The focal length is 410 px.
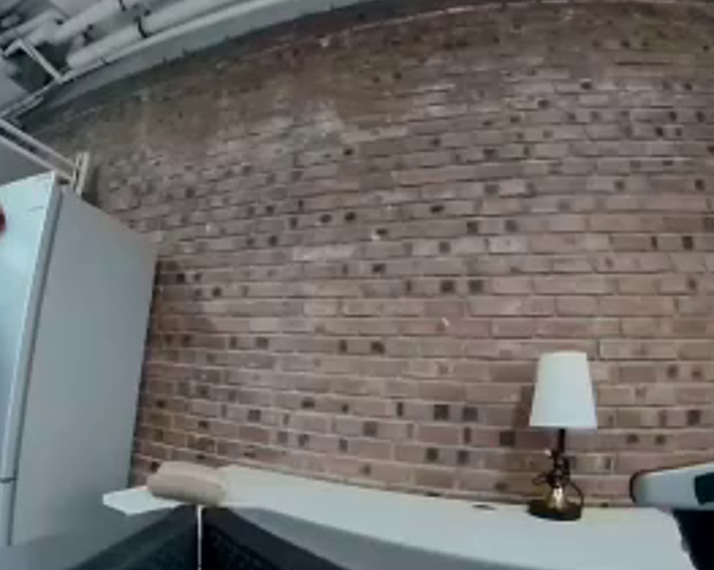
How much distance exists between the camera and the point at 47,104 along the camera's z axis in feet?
6.134

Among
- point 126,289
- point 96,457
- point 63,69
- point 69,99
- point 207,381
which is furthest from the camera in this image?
point 69,99

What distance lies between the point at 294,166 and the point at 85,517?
4.485 ft

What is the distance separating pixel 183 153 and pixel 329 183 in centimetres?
65.5

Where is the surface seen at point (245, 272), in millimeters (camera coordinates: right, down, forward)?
(-369, -44, 1365)

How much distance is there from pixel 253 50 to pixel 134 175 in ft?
2.504

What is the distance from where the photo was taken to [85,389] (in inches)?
38.24

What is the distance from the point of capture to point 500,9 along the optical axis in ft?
4.903

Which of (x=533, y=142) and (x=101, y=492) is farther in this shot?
(x=533, y=142)

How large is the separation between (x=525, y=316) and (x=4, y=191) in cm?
155.2

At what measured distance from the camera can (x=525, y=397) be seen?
1.146m

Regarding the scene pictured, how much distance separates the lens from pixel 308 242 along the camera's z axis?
4.456 ft

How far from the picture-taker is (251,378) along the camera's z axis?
1259mm

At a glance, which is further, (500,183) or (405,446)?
(500,183)

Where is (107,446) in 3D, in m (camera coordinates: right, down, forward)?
(-0.744, 0.517, 1.049)

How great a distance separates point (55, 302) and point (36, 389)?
0.244 metres

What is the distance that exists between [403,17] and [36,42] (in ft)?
5.516

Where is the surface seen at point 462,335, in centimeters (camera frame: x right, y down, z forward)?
(30.0, 13.7, 121.6)

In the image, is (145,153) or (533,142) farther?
(145,153)

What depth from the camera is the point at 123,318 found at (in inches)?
45.73

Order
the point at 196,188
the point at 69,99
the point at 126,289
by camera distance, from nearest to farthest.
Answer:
the point at 126,289 < the point at 196,188 < the point at 69,99

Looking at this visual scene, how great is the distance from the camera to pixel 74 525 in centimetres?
87.7

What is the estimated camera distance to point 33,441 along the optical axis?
2.511ft
